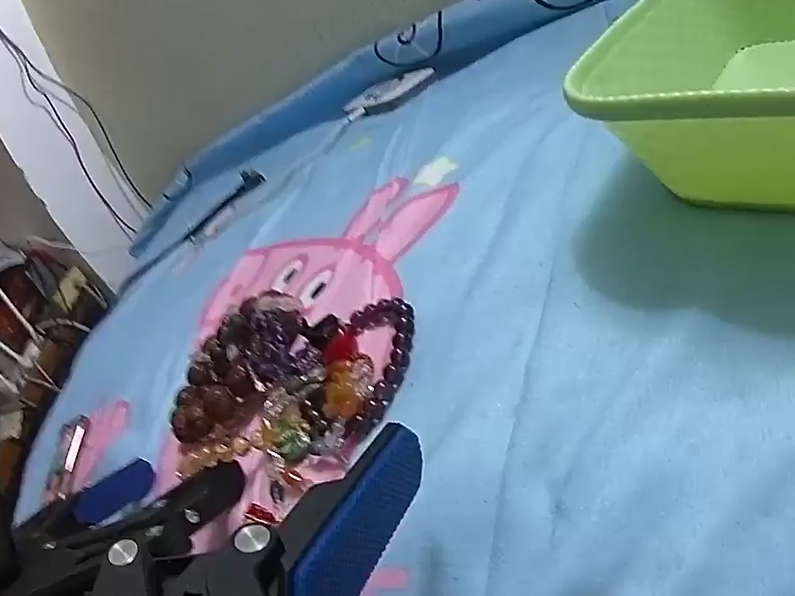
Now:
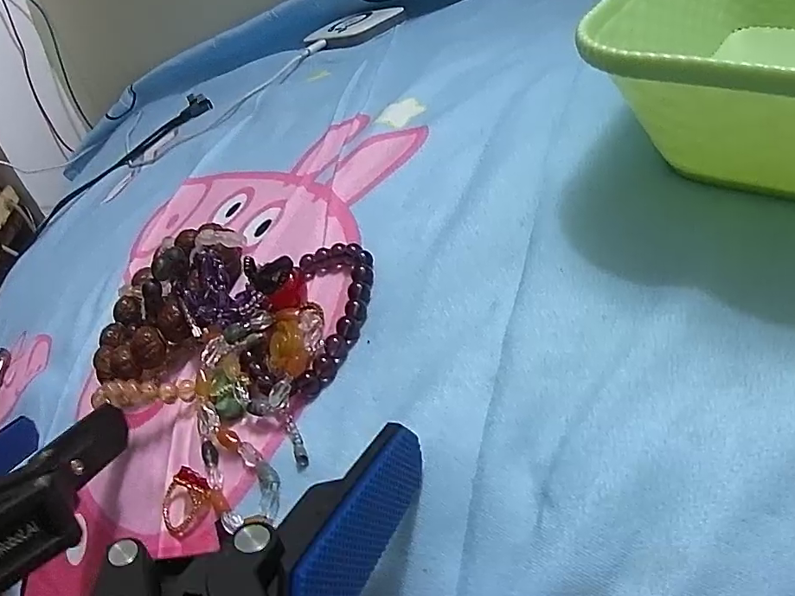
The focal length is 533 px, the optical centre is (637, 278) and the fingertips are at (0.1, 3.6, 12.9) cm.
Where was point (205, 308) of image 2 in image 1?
[266, 365]
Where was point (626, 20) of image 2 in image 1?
[616, 63]
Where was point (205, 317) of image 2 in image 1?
[267, 374]
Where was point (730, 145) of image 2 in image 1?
[717, 170]
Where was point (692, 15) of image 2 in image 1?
[689, 44]
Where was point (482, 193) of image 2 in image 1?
[506, 239]
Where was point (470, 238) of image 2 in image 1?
[496, 283]
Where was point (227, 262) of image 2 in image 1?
[285, 324]
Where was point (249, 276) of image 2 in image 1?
[306, 335]
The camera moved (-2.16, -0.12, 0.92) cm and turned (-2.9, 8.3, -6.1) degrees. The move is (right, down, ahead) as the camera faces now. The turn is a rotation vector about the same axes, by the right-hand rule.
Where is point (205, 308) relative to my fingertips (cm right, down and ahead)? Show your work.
Match in image 1: (266, 365)
Lens distortion: too large to triangulate
Depth ≈ 14.5 cm
Right of the camera ≈ -15.6 cm
Down from the camera ≈ 1.1 cm
Offset = (right, down, depth) - fingertips = (-15.6, 1.1, 14.5) - (0.1, 3.6, 12.9) = (-15.7, -2.5, 1.6) cm
Would the fingertips close on that exact spot? no
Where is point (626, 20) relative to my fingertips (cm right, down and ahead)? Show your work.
Match in image 1: (616, 63)
Lens distortion: large, but it mostly cancels out here
Without the rotation = (616, 63) rotated by (2.9, -8.3, 6.1) degrees = (562, 23)
Disparity in x = 562 - 626 = -64 px
Pixels from centre = 562 - 637 = -75 px
Depth = (focal length × move right - pixels from centre × move ahead) / disparity = (533 × (-2.16) - (-75) × 0.92) / (-64) = (-1151.28 - (-69)) / (-64) = -1082.28 / (-64) = 16.9 cm
Right of the camera ≈ -0.4 cm
Down from the camera ≈ -8.9 cm
Offset = (right, down, depth) - fingertips = (-0.4, -8.9, 16.9) - (0.1, 3.6, 12.9) = (-0.5, -12.5, 4.0) cm
Would the fingertips close on that exact spot? no
